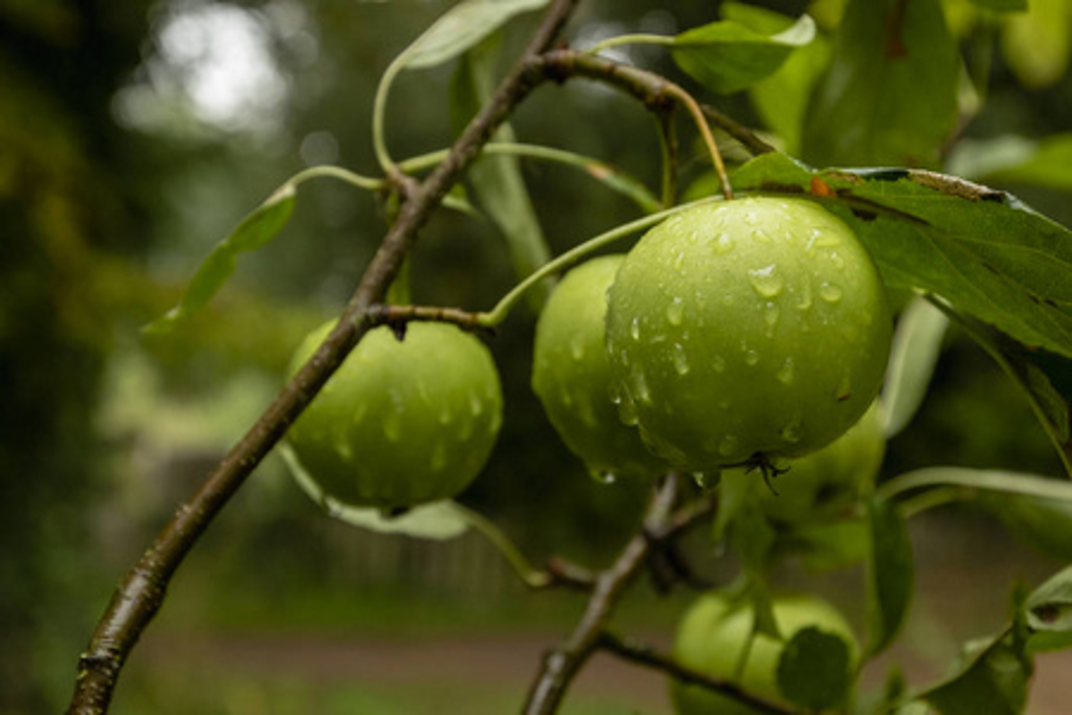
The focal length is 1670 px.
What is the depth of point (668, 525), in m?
0.489
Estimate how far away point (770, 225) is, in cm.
31.0
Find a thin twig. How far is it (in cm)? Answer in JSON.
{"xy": [637, 89], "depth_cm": 36.1}
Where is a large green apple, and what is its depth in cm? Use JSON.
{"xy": [746, 332], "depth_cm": 30.6}
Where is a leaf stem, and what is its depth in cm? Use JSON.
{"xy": [382, 115], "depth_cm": 44.2}
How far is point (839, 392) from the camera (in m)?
0.310
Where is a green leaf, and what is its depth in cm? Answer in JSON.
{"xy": [499, 170], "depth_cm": 47.0}
